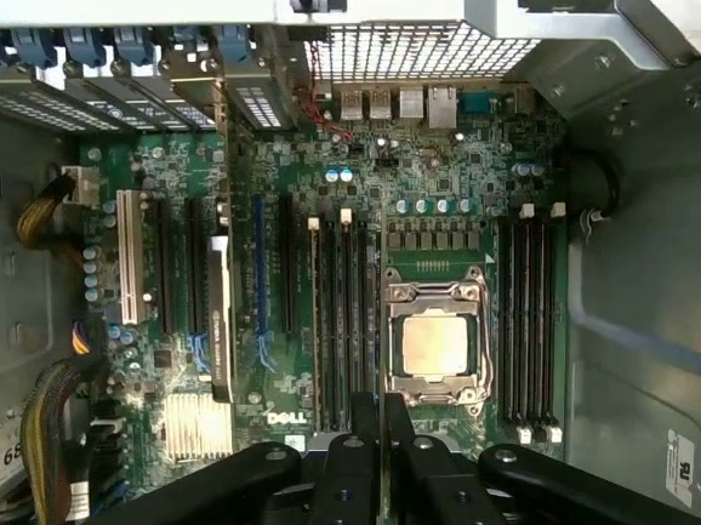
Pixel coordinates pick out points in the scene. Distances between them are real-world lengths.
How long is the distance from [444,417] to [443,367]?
0.119 feet

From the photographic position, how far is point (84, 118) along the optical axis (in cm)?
26.7

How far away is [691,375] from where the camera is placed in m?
0.210

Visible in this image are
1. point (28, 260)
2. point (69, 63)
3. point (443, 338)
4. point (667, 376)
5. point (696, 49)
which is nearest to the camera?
point (696, 49)

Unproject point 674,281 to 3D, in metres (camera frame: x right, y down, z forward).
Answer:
(0.148, 0.009, 0.218)

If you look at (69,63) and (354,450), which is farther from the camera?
(69,63)

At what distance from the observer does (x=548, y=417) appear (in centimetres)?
32.2

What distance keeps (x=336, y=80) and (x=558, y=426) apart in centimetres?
26.1

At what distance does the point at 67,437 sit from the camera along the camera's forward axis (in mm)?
306

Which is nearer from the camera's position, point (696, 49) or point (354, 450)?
point (354, 450)

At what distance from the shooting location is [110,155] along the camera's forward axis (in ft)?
1.013

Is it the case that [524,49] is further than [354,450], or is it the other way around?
[524,49]

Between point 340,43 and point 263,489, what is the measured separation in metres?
0.192

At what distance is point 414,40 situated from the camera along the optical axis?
216 mm

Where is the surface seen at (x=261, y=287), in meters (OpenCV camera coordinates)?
(-0.059, 0.017, 0.315)

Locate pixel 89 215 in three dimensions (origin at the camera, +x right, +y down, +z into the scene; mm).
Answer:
(-173, -31, 310)

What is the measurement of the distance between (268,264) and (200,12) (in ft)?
0.590

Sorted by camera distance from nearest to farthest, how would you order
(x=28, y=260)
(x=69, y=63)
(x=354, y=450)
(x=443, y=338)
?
1. (x=354, y=450)
2. (x=69, y=63)
3. (x=28, y=260)
4. (x=443, y=338)

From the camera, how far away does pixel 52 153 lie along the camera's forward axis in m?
0.290

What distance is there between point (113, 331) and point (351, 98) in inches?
8.43

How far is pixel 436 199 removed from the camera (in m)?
0.317

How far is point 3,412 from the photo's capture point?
0.246 meters

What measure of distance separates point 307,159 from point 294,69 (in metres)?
0.073
